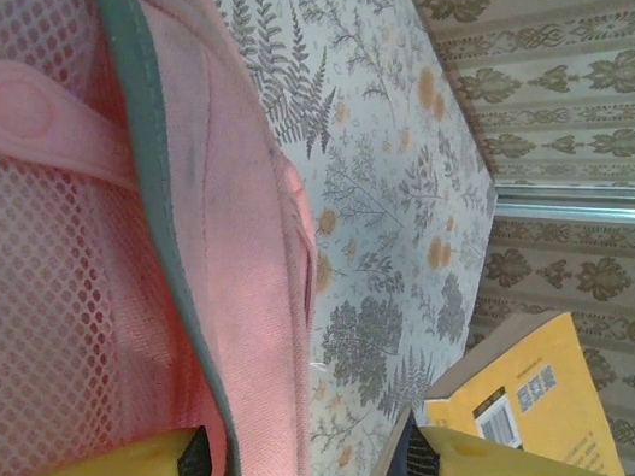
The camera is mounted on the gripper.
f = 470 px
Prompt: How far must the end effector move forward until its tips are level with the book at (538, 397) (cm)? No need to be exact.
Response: Looks like 14 cm.

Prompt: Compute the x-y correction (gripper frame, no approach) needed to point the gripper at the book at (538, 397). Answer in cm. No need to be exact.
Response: You'd move 14 cm right and 11 cm down.

